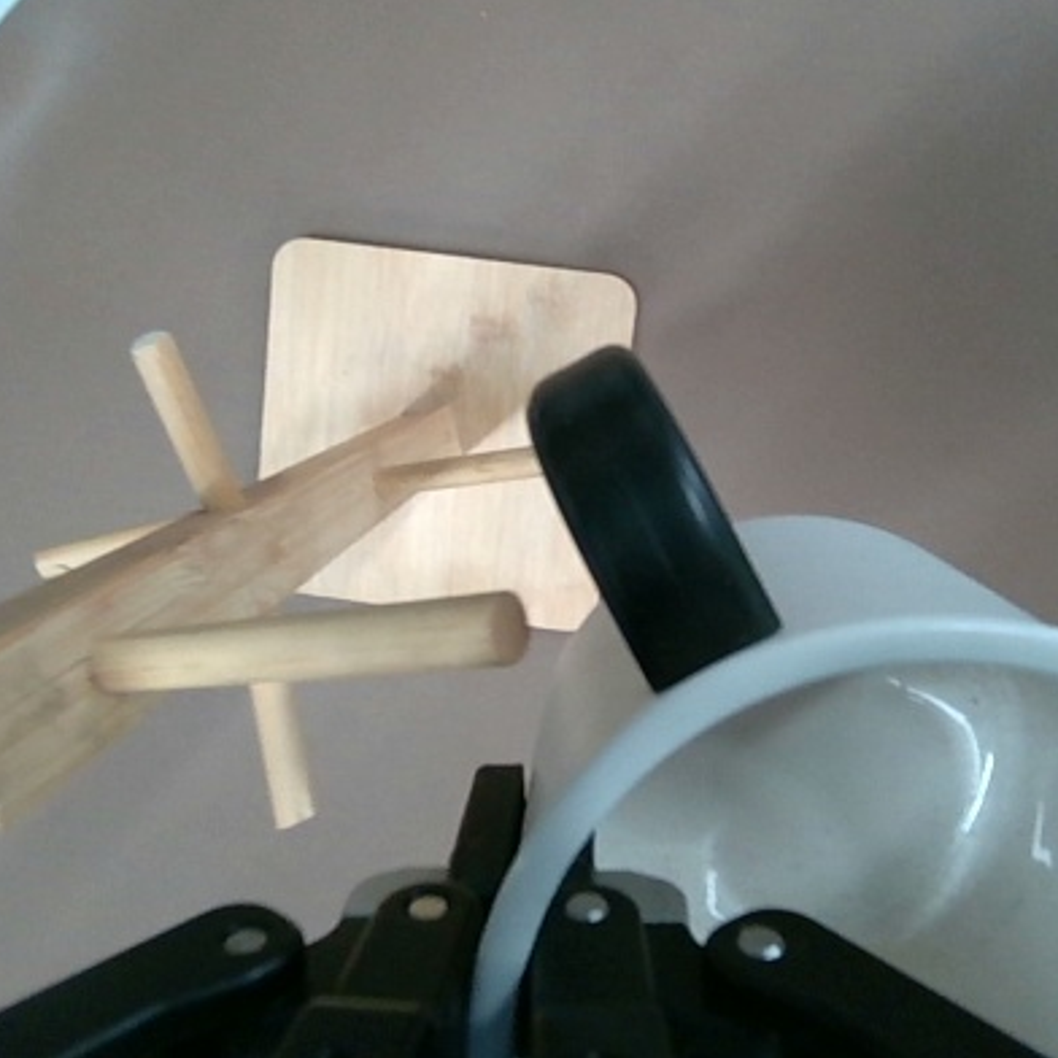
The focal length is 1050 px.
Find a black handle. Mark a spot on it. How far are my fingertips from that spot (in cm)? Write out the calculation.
Where the fingertips would meet: at (531, 863), depth ≈ 16.4 cm
Black handle: at (681, 589), depth ≈ 11.0 cm
Forward = object depth - fingertip depth = 11.0 - 16.4 = -5.4 cm
Right of the fingertips ≈ 1.9 cm
Down from the fingertips ≈ -4.9 cm
Straight-line distance = sqrt(forward^2 + right^2 + down^2) = sqrt((-5.4)^2 + 1.9^2 + (-4.9)^2) = 7.5 cm
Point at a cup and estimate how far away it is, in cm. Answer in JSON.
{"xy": [975, 786], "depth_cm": 18.7}
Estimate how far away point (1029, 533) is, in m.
0.466
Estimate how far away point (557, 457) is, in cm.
11.0
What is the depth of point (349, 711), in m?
0.508
